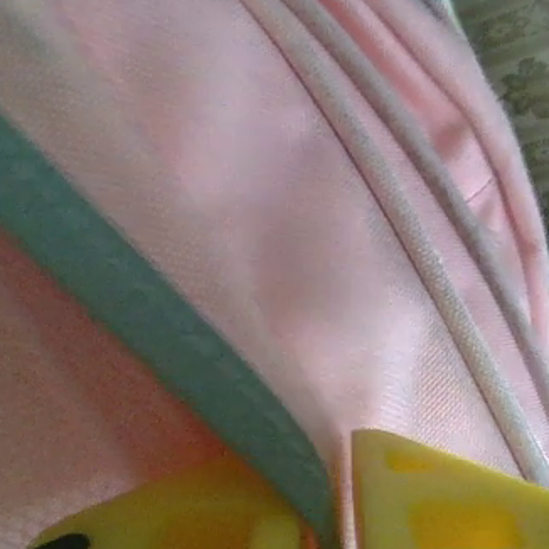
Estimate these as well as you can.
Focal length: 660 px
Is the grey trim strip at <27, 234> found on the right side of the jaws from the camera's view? No
